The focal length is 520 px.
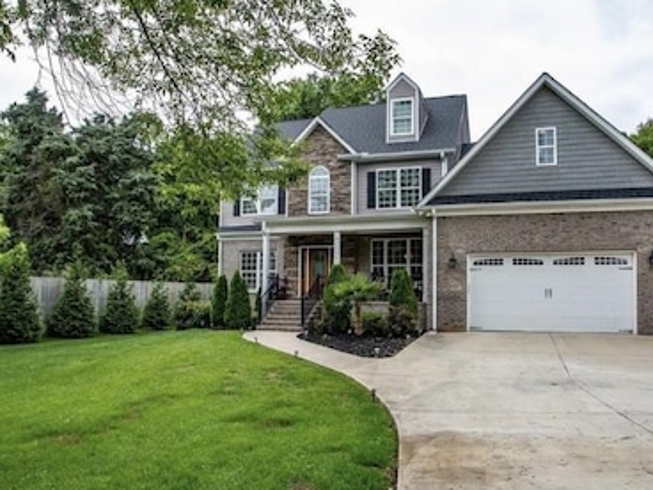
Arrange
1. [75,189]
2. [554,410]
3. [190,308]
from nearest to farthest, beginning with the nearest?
[554,410], [190,308], [75,189]

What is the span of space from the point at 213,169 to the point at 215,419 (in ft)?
9.02

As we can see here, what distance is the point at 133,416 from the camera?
5814 mm

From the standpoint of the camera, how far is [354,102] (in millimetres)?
5537

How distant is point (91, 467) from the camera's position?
4165mm

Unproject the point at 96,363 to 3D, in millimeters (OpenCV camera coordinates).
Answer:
(-4352, 2249, 9846)

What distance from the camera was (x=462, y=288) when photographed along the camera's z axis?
47.8 feet

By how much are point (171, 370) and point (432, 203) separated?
30.7 ft

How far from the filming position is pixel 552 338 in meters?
12.5

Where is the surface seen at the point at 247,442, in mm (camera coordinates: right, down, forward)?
(-725, 1826, 4719)

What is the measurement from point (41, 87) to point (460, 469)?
16.7ft

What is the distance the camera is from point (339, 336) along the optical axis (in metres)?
13.7

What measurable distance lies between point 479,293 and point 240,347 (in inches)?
278

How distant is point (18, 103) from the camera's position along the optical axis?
29401mm

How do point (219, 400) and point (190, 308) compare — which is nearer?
point (219, 400)

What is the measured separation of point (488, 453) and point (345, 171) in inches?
583

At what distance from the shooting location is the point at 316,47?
533cm

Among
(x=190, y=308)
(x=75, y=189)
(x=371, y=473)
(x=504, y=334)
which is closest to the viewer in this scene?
(x=371, y=473)

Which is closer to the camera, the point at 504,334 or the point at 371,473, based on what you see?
the point at 371,473

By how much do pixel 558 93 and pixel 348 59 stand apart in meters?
11.8

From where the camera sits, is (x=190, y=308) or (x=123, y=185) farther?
(x=123, y=185)

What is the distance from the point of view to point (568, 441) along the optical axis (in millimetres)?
4930

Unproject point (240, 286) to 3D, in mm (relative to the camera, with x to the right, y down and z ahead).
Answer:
(-2790, 1377, 16940)
